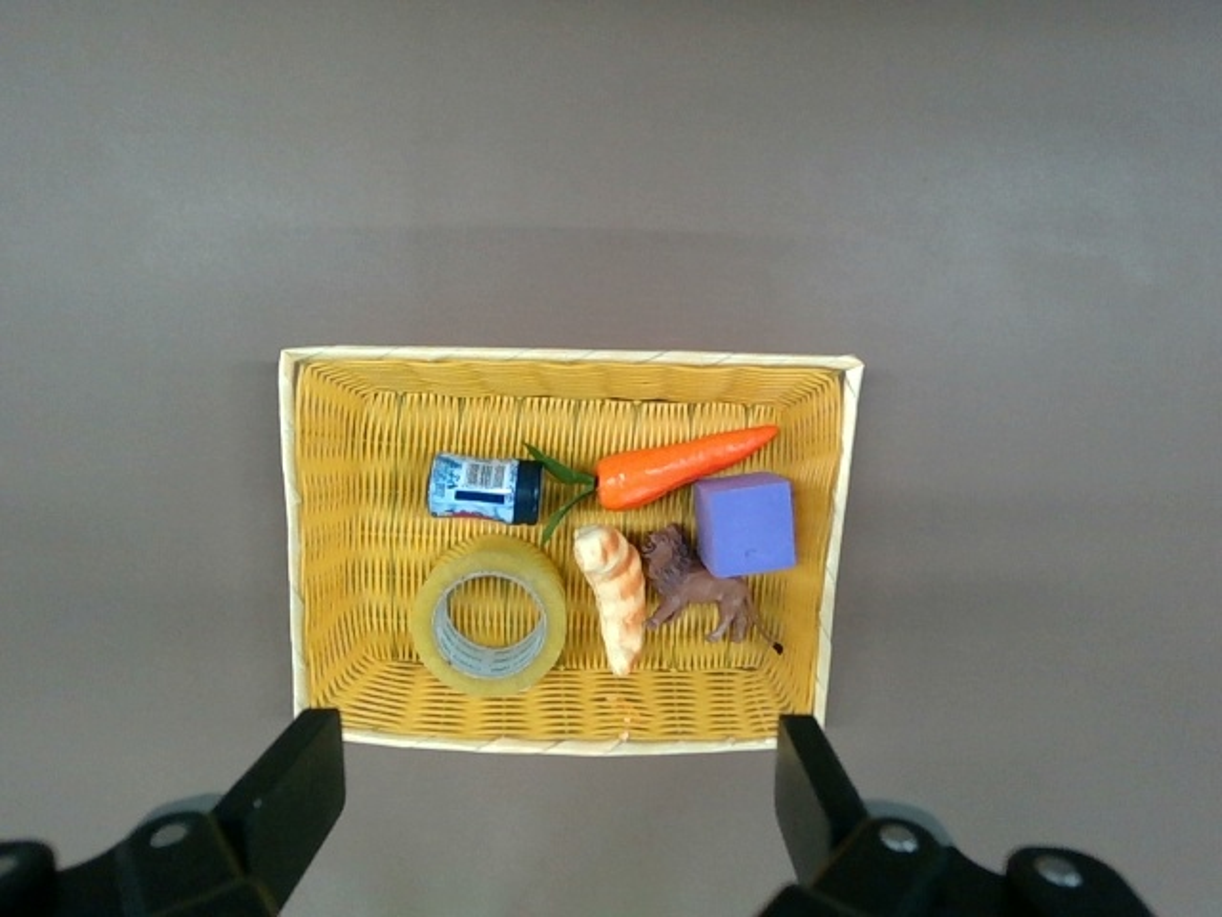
1. Which would need a bigger patch of clear table to be put down, the tape at x=478, y=669 or the yellow basket at x=367, y=411?
the yellow basket
2. Would the yellow basket at x=367, y=411 be cut away before the middle if you cropped the photo bit by bit from its right side?
no
3. Of the left or right border of the picture, which does the yellow basket at x=367, y=411 sit away from?
right
